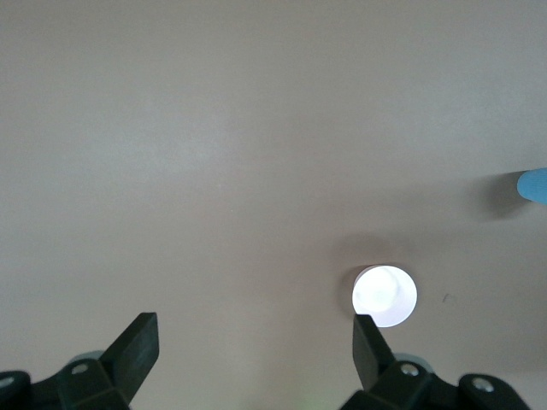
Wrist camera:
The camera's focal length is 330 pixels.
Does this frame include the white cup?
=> Yes
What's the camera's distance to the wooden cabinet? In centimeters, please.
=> Wooden cabinet not visible
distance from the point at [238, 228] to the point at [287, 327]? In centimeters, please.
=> 22.3 centimetres
